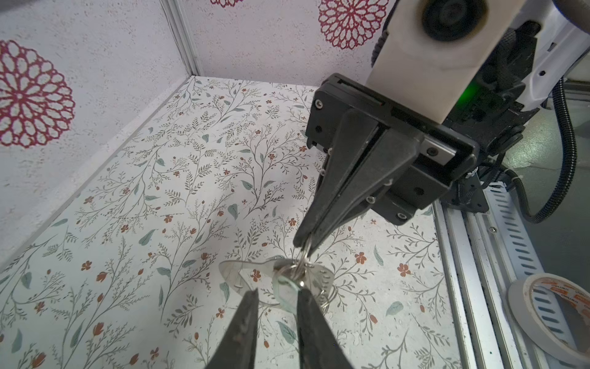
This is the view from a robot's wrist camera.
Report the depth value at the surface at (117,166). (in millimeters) about 488 mm
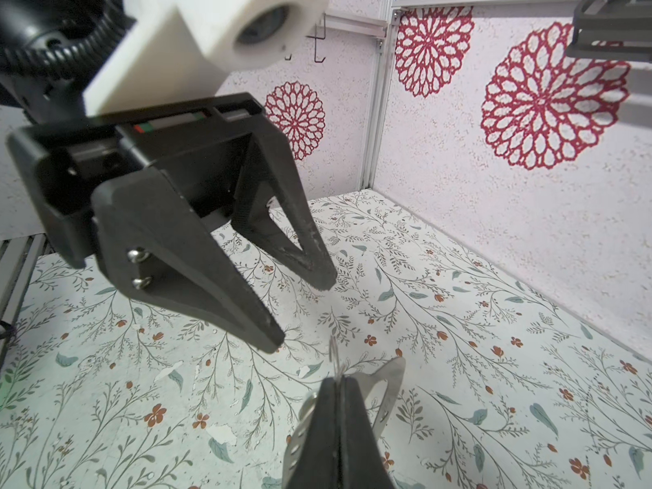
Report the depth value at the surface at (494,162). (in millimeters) about 524 mm
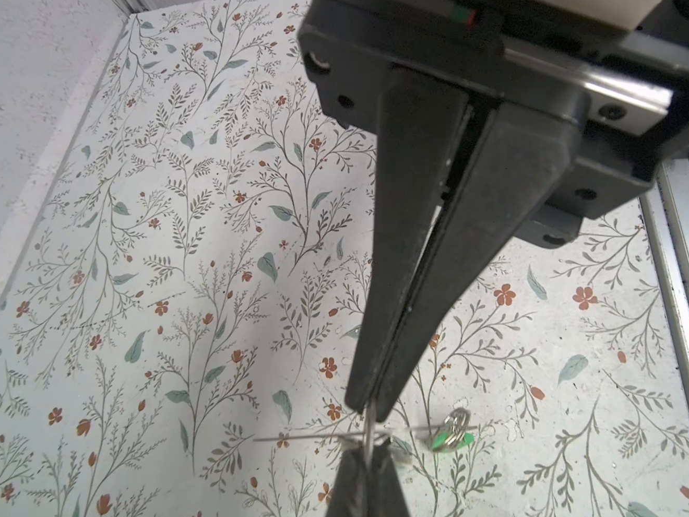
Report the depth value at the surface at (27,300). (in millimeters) about 448 mm
